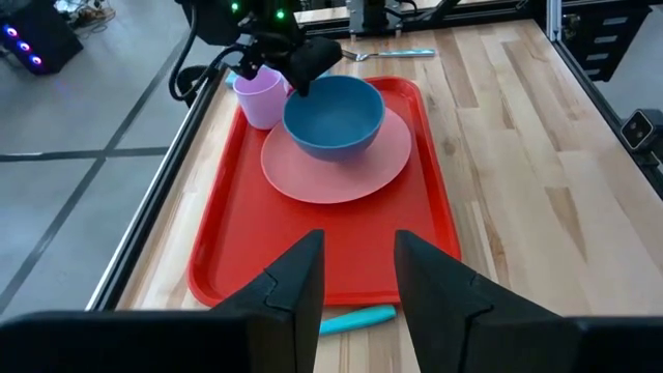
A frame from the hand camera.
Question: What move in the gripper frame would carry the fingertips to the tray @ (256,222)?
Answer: left: 5.0 inches, down: 6.3 inches and forward: 14.0 inches

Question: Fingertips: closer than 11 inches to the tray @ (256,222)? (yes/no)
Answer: no

